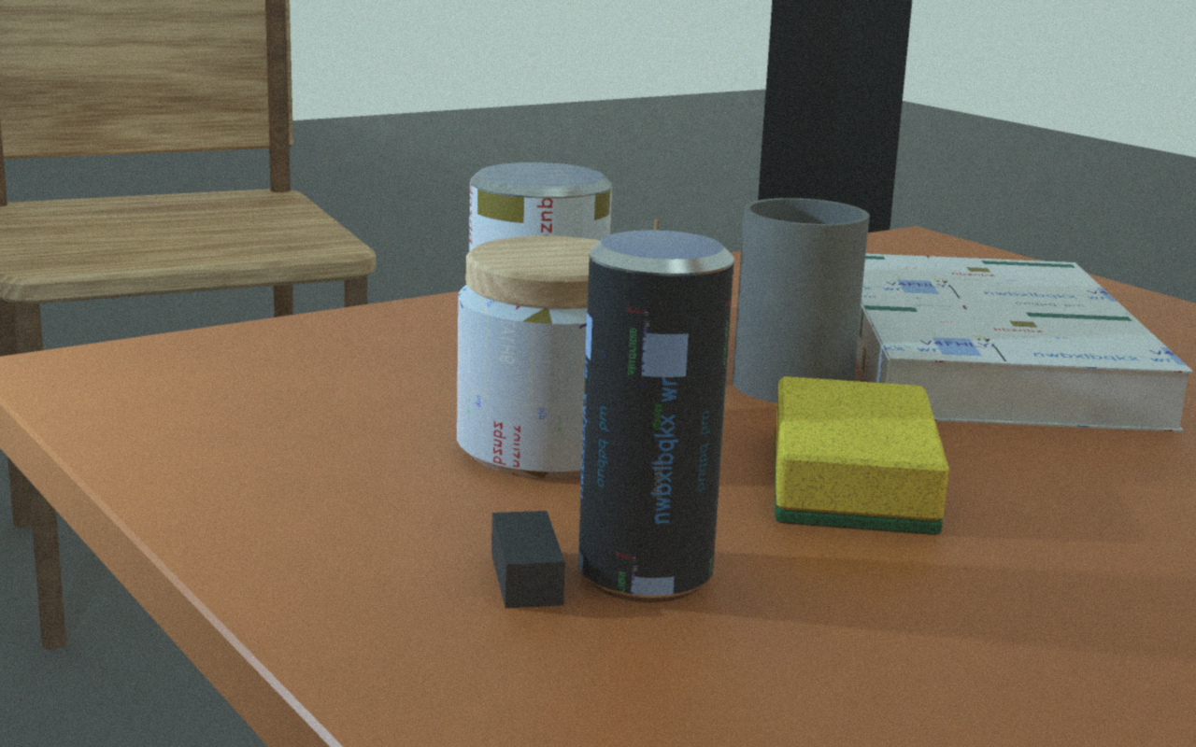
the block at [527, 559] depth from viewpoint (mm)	576
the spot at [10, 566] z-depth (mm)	2063
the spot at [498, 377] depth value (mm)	684
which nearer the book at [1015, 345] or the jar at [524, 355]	jar
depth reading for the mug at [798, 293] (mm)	790
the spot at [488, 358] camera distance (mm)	685
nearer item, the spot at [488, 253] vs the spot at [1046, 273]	spot at [488, 253]
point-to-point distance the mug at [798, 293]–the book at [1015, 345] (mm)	122
